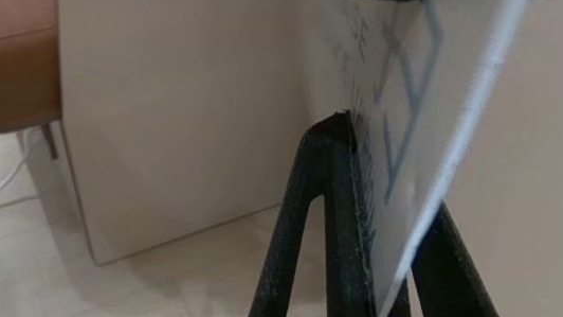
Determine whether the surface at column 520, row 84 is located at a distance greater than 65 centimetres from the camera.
no

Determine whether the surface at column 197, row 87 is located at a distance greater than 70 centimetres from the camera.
yes

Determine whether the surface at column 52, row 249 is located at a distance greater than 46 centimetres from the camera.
yes

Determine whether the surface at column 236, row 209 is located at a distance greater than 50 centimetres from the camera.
yes

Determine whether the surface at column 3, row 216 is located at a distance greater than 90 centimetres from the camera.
yes

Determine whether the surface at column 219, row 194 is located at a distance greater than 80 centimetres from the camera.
yes

